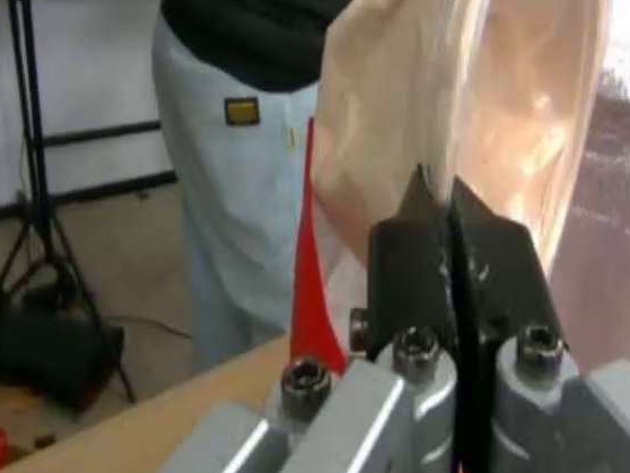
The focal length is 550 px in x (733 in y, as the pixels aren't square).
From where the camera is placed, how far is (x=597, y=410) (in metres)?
0.077

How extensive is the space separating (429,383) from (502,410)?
0.013 meters

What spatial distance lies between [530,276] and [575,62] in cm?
13.0

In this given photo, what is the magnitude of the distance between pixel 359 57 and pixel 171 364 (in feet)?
5.949

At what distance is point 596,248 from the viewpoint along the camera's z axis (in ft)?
1.105

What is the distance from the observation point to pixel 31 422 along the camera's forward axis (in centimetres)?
163.1

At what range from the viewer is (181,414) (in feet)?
1.749

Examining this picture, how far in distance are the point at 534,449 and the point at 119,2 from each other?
2.604 metres

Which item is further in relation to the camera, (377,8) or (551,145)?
(551,145)

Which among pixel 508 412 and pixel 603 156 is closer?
pixel 508 412

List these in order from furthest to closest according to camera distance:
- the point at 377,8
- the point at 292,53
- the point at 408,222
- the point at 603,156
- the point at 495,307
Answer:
the point at 292,53
the point at 603,156
the point at 377,8
the point at 408,222
the point at 495,307

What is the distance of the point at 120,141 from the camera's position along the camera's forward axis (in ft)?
8.541

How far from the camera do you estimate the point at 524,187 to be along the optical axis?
0.706ft

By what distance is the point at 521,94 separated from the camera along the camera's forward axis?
0.212 meters

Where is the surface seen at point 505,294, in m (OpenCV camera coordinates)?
(0.038, 0.009, 0.105)

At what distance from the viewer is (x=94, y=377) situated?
5.617 feet

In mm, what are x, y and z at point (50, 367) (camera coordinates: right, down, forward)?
(-743, 278, 1680)

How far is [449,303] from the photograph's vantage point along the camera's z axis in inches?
4.10

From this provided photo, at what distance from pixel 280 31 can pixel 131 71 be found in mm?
1958

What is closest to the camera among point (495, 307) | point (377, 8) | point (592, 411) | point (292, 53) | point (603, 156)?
point (592, 411)

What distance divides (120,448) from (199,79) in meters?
0.443

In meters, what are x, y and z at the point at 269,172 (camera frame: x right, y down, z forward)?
(-0.064, -0.072, 0.832)

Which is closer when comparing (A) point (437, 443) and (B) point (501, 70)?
(A) point (437, 443)
